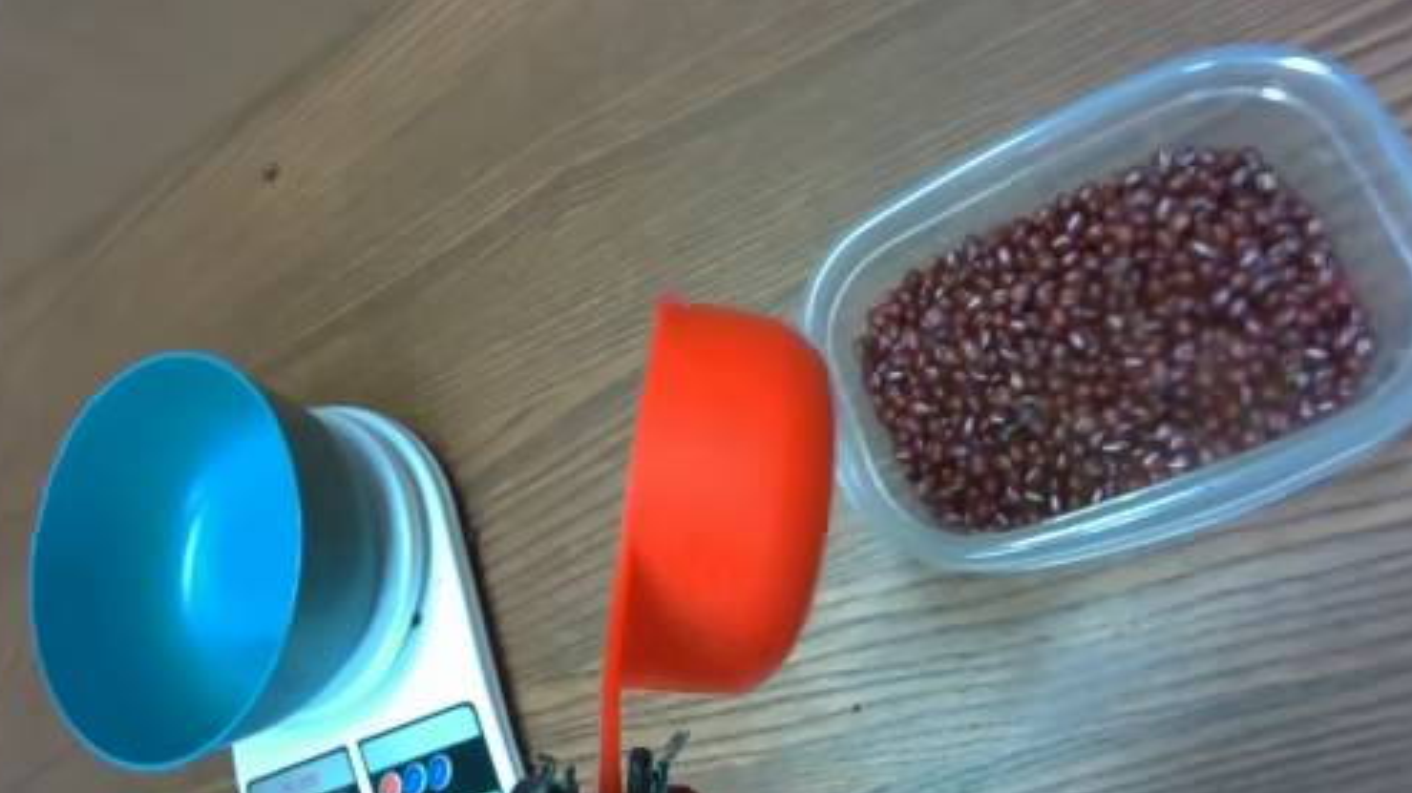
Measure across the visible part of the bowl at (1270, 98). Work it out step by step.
Actual size ≈ 12.1 cm
Edges: (1042, 122), (1224, 517)
Size in pixels = √((1224 - 1042)² + (517 - 122)²) = 435 px
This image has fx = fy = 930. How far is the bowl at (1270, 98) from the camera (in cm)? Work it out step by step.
Distance from the camera = focal length × actual size / size in pixels = 930 × 12.1 / 435 = 25.9 cm
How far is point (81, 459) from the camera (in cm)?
40.9
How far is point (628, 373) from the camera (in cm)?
40.1
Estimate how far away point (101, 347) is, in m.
0.577
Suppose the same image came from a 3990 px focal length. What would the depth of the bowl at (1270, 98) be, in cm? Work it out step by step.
Distance from the camera = focal length × actual size / size in pixels = 3990 × 12.1 / 435 = 111.0 cm
